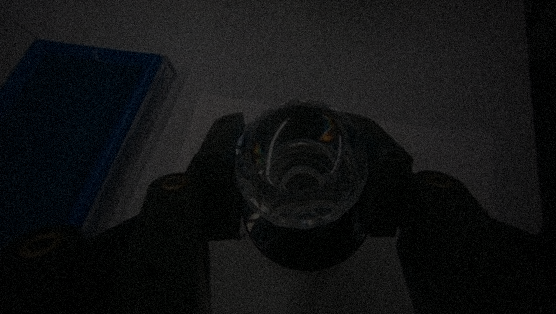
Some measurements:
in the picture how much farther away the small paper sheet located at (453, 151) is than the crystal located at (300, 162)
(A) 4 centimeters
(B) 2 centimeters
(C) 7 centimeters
A
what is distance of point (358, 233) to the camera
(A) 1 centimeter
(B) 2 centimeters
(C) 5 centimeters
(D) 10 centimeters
D
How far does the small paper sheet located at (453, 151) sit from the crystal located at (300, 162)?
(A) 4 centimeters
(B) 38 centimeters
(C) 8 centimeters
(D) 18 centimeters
C
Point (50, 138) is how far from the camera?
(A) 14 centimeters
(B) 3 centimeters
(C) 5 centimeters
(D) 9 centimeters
A
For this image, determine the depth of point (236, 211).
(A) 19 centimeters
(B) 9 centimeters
B
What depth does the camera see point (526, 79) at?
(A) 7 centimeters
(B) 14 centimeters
B
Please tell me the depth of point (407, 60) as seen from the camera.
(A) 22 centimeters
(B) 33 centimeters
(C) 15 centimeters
C
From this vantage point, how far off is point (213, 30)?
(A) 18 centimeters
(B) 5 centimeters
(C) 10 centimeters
A
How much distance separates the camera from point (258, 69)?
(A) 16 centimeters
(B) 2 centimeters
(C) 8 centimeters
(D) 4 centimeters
A
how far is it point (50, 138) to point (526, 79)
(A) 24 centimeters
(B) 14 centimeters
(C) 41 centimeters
A
